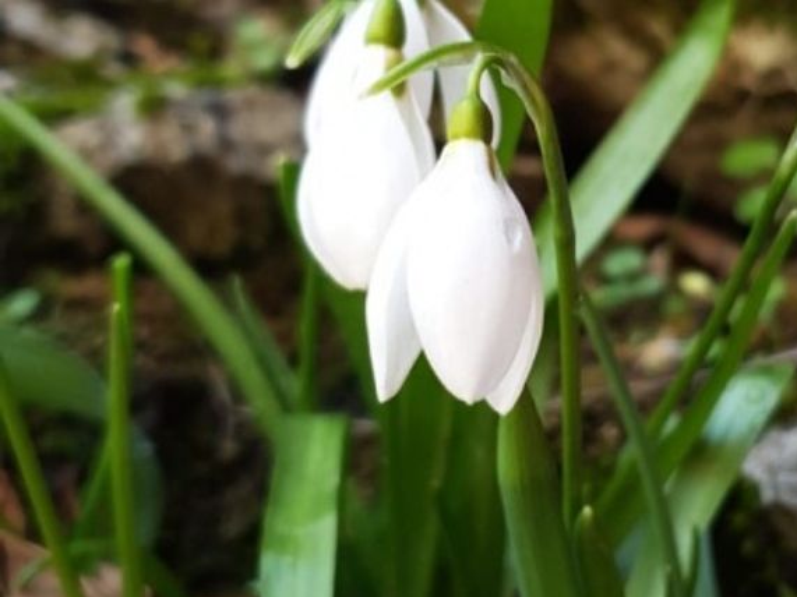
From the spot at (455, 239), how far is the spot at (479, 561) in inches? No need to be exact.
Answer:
roughly 3 inches
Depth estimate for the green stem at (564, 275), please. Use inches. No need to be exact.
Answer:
Approximately 7 inches.
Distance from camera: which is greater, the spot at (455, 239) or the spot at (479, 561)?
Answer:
The spot at (479, 561), by depth.
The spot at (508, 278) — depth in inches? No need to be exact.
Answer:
I'd estimate 7 inches.
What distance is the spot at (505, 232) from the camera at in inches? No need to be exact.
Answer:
Around 7 inches.
